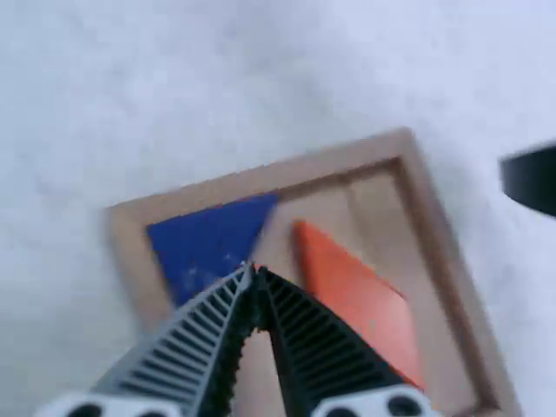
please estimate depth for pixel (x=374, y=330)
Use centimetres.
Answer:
About 16.0 centimetres.
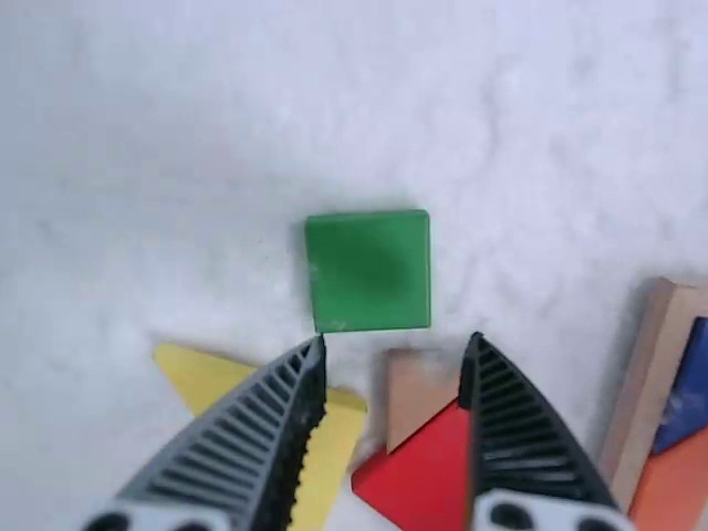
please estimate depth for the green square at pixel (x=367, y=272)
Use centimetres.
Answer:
About 14.8 centimetres.
